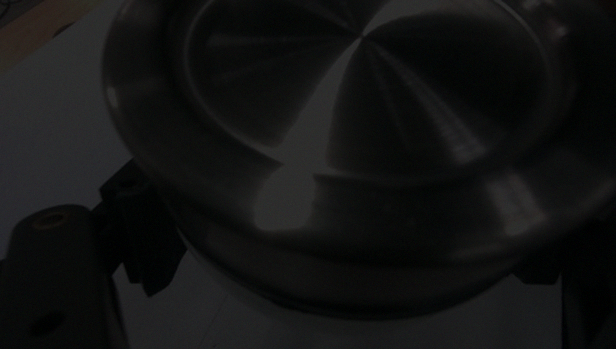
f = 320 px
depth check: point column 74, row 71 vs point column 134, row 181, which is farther Point column 74, row 71.
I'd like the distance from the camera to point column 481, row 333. ~0.193 m.
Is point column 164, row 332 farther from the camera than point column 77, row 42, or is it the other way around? Point column 77, row 42.
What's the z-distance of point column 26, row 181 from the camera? ~0.243 m.
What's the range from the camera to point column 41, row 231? ~0.066 m.
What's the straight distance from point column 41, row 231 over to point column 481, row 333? ~0.224 m.
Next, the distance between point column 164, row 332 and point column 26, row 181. ~0.168 m.
